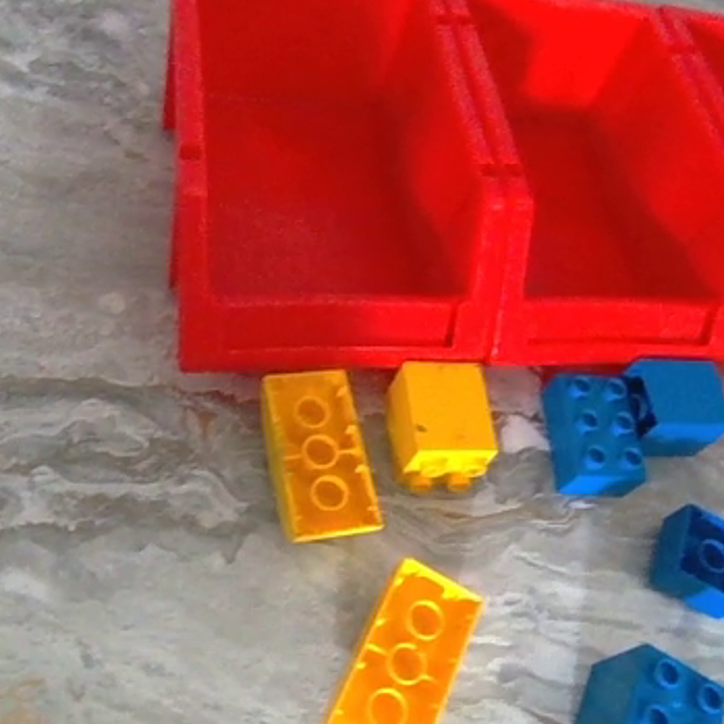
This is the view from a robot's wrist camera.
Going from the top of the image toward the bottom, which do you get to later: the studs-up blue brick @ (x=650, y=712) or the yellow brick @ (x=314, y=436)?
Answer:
the studs-up blue brick
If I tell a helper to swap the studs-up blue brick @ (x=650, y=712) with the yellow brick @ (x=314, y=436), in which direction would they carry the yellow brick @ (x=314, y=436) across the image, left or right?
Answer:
right
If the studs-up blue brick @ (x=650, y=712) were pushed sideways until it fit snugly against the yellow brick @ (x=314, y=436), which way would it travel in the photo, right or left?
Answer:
left
